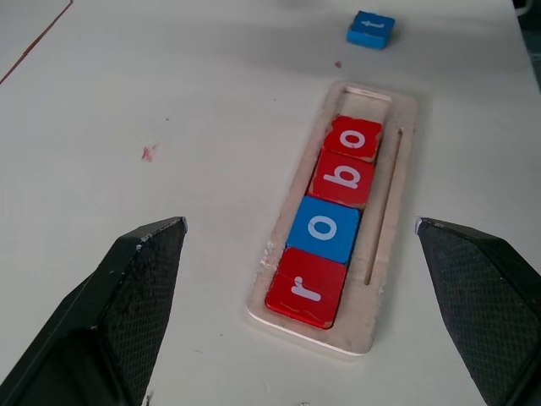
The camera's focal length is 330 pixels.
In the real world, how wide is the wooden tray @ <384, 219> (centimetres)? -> approximately 6.1 cm
